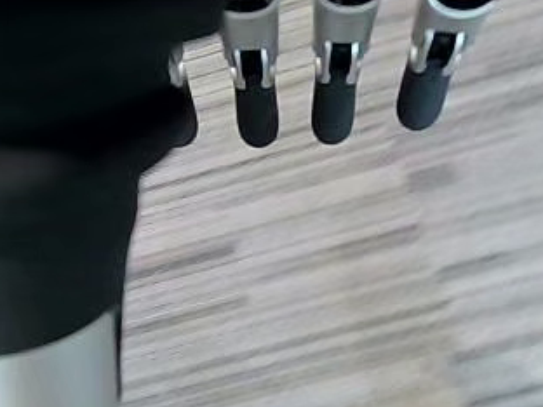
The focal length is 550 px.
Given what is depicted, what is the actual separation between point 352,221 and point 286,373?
0.622ft

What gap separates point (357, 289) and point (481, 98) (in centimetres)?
28.0

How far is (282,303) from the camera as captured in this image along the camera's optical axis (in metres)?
0.613

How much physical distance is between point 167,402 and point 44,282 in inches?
22.45

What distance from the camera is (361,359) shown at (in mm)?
588

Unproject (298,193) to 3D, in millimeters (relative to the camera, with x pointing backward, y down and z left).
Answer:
(-659, -11, -31)

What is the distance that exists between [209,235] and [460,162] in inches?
11.97

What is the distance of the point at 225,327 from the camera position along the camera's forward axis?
60.2 cm

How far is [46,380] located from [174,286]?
57.4cm

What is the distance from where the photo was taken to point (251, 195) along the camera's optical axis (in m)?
0.658

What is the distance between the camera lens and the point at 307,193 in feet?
2.163

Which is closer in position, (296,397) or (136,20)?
(136,20)

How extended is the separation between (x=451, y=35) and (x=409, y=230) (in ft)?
1.649

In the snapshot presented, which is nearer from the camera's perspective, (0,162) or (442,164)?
(0,162)

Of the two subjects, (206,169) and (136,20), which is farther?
(206,169)

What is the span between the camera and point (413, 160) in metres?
0.670

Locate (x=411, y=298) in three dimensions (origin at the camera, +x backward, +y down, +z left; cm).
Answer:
(-61.0, 10.5, -15.3)

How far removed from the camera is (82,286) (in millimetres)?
56

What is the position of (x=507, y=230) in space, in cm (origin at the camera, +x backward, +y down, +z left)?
(-63.3, 3.2, -26.0)

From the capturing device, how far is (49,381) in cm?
5.8

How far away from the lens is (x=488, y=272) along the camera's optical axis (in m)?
0.617
